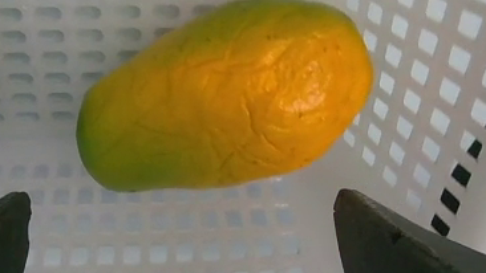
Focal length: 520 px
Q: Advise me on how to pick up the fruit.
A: Grip it gently around its middle with even pressure so the skin doesn't bruise.
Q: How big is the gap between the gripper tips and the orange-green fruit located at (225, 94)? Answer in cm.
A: 3.7 cm
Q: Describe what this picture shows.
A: A single yellow-orange and green fruit lies in a white perforated basket, with dark gripper fingers at the lower edges of the view.
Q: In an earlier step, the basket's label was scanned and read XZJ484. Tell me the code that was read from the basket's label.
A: XZJ484
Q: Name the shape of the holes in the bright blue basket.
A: The basket is white; its holes are roughly rectangular.
